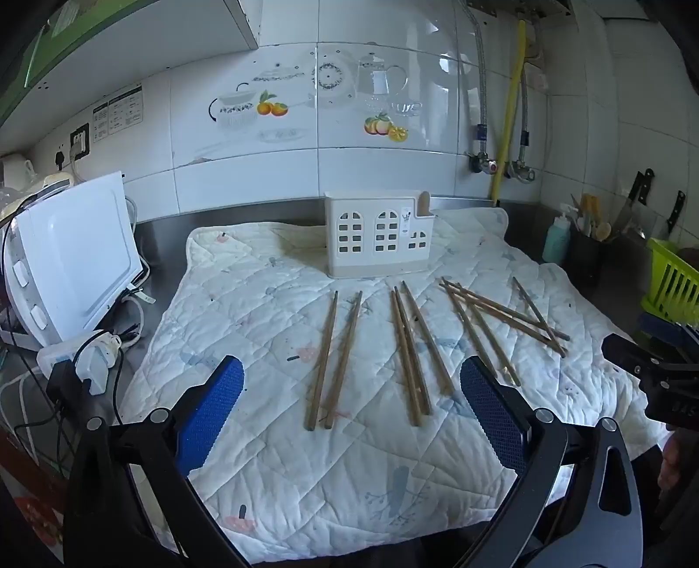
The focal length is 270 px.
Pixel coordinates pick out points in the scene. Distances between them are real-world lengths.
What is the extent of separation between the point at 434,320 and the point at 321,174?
15.09 inches

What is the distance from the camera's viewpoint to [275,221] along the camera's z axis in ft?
1.803

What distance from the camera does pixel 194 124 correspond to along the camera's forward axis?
42.9 cm

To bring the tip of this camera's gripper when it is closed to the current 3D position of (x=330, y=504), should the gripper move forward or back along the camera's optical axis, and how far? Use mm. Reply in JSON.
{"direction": "forward", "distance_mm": 25}

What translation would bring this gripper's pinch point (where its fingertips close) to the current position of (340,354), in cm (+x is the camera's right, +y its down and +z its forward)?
(-1.3, 5.0, 17.8)

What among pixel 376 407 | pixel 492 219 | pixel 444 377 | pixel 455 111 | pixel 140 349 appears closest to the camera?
pixel 376 407

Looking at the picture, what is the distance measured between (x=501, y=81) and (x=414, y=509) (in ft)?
2.778

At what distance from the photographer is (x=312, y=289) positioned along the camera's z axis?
17.20 inches

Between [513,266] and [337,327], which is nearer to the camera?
[337,327]

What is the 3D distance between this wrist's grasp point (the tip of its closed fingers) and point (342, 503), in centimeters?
14.0

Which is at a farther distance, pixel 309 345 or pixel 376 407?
pixel 309 345

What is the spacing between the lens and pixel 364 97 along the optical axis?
1.556ft

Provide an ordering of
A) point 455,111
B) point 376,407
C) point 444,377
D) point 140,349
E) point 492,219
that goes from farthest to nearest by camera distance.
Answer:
point 492,219, point 455,111, point 140,349, point 444,377, point 376,407

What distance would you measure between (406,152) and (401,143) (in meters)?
0.024

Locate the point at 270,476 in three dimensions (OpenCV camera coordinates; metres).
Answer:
(-0.068, 0.161, 0.174)

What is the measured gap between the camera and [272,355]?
30.4 cm

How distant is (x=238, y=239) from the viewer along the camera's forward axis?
0.536 metres

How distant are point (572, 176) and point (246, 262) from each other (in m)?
0.859

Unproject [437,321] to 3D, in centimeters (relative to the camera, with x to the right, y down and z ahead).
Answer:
(11.8, 5.4, 36.1)

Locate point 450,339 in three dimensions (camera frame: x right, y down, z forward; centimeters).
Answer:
(12.7, 7.4, 32.9)

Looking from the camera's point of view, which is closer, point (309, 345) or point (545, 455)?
point (545, 455)

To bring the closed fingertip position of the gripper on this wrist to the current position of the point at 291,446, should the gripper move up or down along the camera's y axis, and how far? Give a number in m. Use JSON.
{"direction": "down", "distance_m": 0.110}

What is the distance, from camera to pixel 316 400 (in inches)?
9.74

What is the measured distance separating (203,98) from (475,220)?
2.300 ft

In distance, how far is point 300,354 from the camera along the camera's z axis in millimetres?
308

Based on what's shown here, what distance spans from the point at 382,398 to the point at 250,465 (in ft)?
0.472

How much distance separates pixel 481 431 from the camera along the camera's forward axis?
0.206 metres
